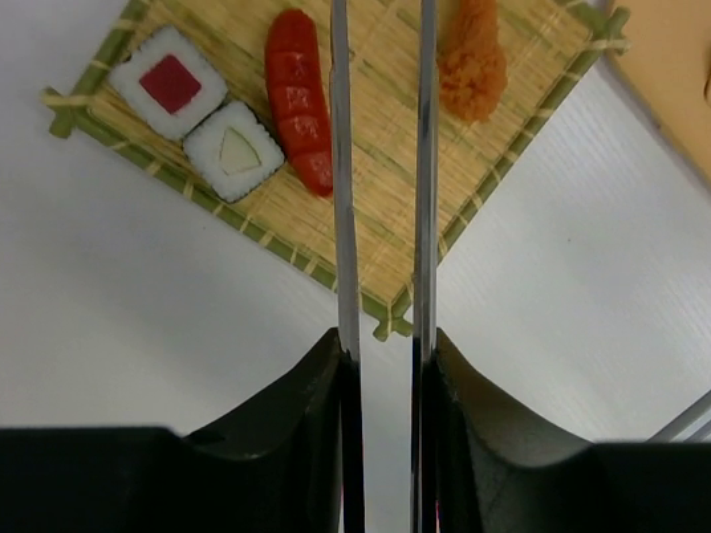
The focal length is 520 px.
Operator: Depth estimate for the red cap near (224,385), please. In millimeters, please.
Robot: No red cap in view, so I can't say.
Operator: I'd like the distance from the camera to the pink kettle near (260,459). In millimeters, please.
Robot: I don't see any pink kettle in this image.
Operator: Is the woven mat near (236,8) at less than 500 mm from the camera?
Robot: yes
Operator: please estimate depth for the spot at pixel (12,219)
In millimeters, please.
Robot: 290 mm
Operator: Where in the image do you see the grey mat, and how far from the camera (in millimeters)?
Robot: There isn't a grey mat in this view.
